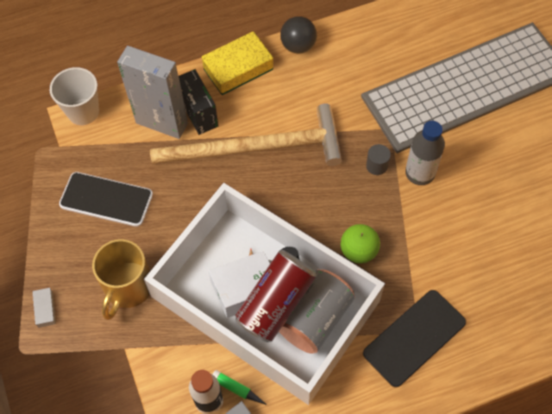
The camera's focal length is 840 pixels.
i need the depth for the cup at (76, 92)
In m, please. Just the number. 1.49
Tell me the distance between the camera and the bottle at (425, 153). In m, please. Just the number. 1.33
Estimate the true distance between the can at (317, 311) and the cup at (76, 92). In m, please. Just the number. 0.60
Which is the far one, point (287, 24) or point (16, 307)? point (16, 307)
